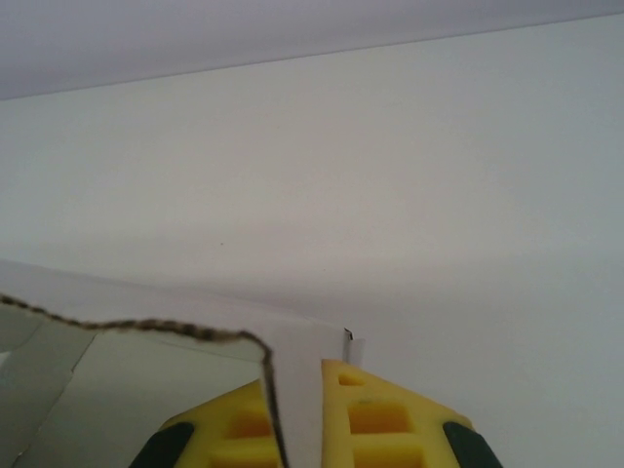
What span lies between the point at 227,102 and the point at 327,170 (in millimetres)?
188

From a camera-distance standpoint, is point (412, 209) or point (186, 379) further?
point (412, 209)

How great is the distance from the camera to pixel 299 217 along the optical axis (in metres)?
0.269

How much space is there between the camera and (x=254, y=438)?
60 millimetres

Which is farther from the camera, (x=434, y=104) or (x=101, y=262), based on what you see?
(x=434, y=104)

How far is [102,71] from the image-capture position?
0.586 metres

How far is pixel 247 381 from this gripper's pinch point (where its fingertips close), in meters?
0.109

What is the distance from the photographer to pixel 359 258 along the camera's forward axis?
23.4cm

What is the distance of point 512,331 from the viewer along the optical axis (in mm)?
183

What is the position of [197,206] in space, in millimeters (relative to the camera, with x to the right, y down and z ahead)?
(-92, -22, 302)

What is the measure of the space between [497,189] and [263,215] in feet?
0.531

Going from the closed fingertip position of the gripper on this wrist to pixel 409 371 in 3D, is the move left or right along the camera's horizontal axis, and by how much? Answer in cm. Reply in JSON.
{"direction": "right", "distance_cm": 4.4}

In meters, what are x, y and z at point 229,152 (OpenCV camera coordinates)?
(-0.077, -0.074, 0.349)

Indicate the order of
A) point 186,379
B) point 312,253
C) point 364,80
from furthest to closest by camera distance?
point 364,80, point 312,253, point 186,379

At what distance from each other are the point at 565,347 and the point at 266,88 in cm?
37.9

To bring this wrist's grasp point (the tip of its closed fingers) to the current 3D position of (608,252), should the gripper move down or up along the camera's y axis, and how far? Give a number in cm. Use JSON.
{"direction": "up", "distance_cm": 2.6}

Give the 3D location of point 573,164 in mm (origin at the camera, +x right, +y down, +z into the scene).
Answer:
(176, -47, 255)

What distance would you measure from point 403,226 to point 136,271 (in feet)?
0.600

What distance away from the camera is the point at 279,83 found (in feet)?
1.428

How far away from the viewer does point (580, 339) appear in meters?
0.174

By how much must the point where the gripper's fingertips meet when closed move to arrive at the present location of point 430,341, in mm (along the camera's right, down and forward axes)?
(57, 18, 95)

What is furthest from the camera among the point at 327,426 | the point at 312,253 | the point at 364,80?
the point at 364,80

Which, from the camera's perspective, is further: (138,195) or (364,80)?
(364,80)

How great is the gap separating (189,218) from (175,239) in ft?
0.070

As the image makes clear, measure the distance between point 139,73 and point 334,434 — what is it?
25.50 inches

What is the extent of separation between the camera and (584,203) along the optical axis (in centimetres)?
22.9

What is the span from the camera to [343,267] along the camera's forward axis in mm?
231
